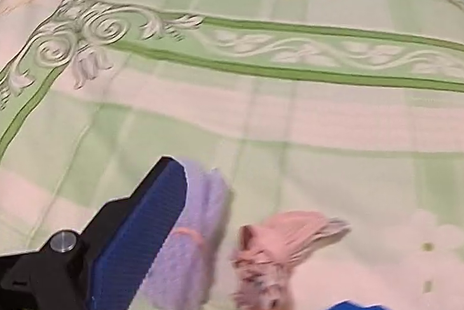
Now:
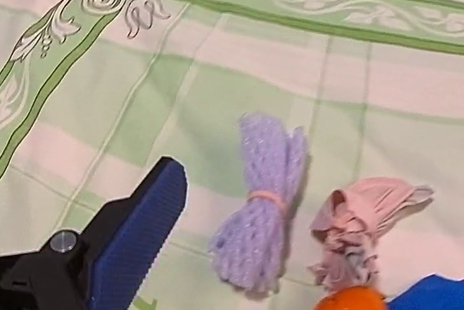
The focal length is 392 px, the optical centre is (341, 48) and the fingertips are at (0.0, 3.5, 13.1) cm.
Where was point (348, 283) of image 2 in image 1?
[258, 309]
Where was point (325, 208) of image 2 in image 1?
[236, 242]
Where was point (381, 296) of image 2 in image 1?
out of view
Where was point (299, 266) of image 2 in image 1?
[221, 293]
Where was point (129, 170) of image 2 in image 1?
[78, 210]
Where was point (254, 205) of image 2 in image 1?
[174, 240]
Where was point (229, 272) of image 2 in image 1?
[155, 298]
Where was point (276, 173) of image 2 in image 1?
[195, 211]
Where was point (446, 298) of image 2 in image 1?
out of view
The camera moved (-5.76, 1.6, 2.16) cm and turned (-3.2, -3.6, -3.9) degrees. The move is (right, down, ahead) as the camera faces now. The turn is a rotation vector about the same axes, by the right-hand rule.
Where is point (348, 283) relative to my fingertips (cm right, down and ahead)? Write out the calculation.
Match in image 1: (258, 309)
Lens distortion: too large to triangulate
Depth ~ 21.3 cm
Right of the camera ~ 0.4 cm
Down from the camera ~ 14.6 cm
From the fingertips = (right, down, depth) - fingertips = (0.4, 14.6, 21.3) - (0.0, 3.5, 13.1) = (0.4, 11.1, 8.2) cm
If I closed now, would that point be between the fingertips? no
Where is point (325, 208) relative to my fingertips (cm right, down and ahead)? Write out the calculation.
Match in image 1: (236, 242)
Lens distortion: too large to triangulate
Depth ~ 24.6 cm
Right of the camera ~ -1.1 cm
Down from the camera ~ 10.6 cm
From the fingertips = (right, down, depth) - fingertips = (-1.1, 10.6, 24.6) - (0.0, 3.5, 13.1) = (-1.1, 7.1, 11.5) cm
If I closed now, would that point be between the fingertips? no
